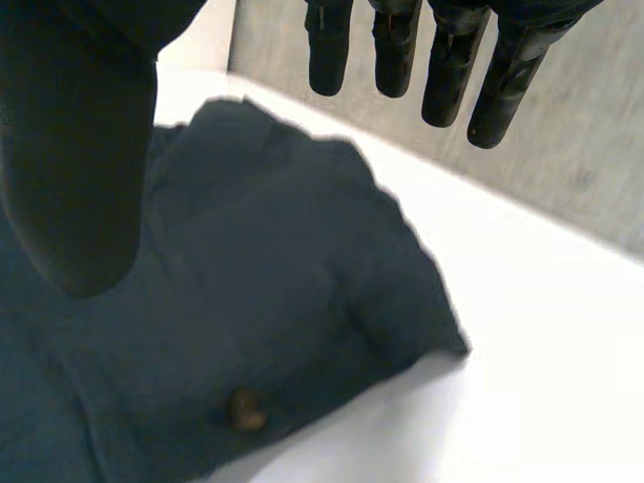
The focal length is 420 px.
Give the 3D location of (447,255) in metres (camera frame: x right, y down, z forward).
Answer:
(0.144, 0.016, 0.481)

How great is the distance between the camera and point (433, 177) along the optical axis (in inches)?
26.63

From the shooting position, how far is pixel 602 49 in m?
0.55

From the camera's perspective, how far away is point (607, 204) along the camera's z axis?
59.5cm

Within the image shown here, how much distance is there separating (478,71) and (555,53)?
0.11 metres

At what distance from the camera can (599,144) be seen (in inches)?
22.93

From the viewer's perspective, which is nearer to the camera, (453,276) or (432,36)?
(453,276)

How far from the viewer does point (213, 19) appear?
0.88m

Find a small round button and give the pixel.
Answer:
(246, 408)

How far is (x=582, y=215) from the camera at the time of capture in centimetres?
61.7

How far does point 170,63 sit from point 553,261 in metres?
0.80

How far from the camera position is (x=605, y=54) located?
0.55 metres

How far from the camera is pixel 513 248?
53.2 centimetres

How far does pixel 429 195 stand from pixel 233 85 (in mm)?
494

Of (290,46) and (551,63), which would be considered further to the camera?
(290,46)

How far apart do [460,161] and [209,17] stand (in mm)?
610

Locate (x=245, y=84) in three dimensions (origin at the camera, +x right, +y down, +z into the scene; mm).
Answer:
(-168, -344, 898)
